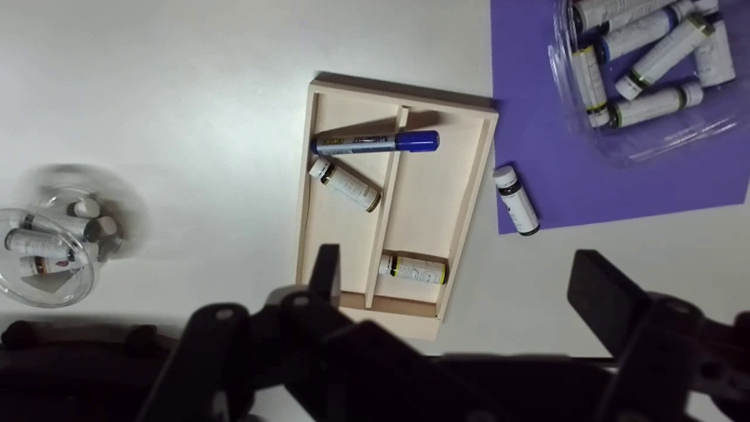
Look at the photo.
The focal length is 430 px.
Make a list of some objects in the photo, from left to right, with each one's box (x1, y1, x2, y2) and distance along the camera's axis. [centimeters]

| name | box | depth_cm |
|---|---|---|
| clear plastic container | [0, 188, 122, 308] | 46.7 |
| clear plastic cup | [0, 208, 102, 308] | 46.6 |
| small white labeled bottle | [4, 229, 74, 261] | 43.5 |
| small white labeled bottle | [19, 243, 99, 277] | 46.2 |
| small white labeled bottle | [21, 213, 117, 242] | 45.2 |
| clear plastic cup | [32, 186, 123, 263] | 48.6 |
| small white labeled bottle | [64, 198, 101, 219] | 47.4 |
| wooden tray | [296, 80, 498, 340] | 47.1 |
| small white labeled bottle | [309, 158, 381, 212] | 44.2 |
| blue marker | [311, 131, 439, 155] | 39.5 |
| small white labeled bottle | [379, 255, 446, 285] | 49.0 |
| purple paper sheet | [491, 0, 750, 229] | 45.5 |
| small white labeled bottle | [493, 166, 540, 236] | 43.7 |
| clear plastic container | [548, 0, 750, 166] | 41.2 |
| small white labeled bottle | [571, 45, 611, 128] | 37.7 |
| blue marker | [595, 0, 695, 64] | 36.1 |
| small white labeled bottle | [609, 82, 704, 128] | 38.9 |
| small white labeled bottle | [615, 13, 715, 101] | 35.1 |
| small white labeled bottle | [694, 11, 737, 87] | 36.3 |

